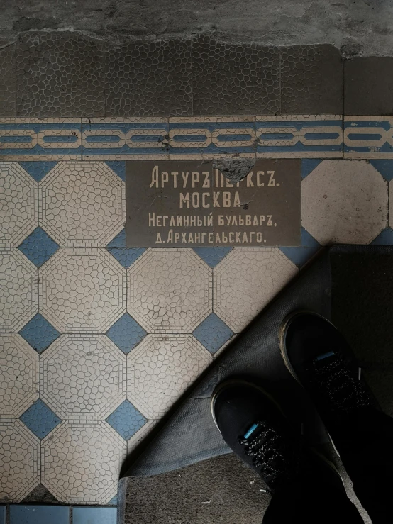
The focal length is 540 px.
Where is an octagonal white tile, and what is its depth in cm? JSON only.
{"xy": [82, 203], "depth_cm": 97.0}
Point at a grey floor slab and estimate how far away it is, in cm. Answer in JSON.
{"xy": [59, 75], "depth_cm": 96.7}
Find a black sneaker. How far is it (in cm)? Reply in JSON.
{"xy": [265, 437], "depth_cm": 92.7}
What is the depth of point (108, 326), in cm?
96.8
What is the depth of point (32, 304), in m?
0.974
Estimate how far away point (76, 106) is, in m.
0.967
